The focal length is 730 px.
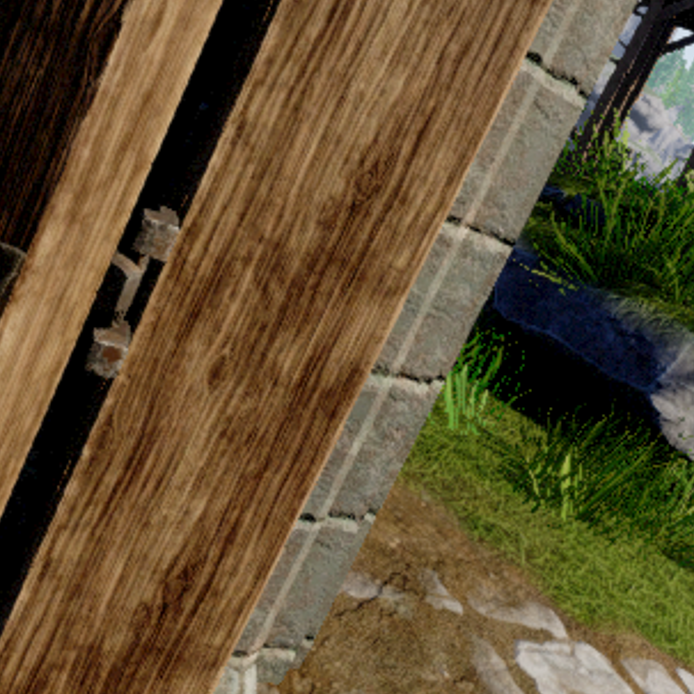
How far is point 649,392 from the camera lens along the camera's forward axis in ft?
13.4

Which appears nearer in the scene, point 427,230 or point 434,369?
point 427,230

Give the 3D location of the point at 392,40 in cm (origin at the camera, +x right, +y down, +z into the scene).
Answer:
(7, -48, 109)

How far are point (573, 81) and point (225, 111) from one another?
2.47ft

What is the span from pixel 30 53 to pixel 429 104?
591 millimetres

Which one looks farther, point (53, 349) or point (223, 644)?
point (223, 644)

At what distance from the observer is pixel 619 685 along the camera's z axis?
7.98ft

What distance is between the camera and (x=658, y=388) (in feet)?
13.4

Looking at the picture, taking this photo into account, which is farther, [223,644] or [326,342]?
[223,644]

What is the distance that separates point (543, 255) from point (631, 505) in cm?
185

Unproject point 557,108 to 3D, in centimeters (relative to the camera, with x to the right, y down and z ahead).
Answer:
(44, -49, 143)

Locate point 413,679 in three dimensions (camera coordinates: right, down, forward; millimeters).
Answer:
(181, 822, 2051)

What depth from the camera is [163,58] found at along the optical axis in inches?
36.1

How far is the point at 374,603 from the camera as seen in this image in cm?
225

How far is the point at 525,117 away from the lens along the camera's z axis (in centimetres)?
142

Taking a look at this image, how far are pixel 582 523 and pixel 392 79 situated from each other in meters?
2.82

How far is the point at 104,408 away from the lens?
1.25m

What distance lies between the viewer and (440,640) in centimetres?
224

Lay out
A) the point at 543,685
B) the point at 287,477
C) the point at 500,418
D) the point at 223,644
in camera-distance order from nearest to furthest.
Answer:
the point at 287,477
the point at 223,644
the point at 543,685
the point at 500,418

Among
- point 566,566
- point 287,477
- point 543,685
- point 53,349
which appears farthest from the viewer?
point 566,566

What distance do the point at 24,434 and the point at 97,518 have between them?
9.7 inches

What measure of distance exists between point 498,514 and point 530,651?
2.37 feet

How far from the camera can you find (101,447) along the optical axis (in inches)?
50.5
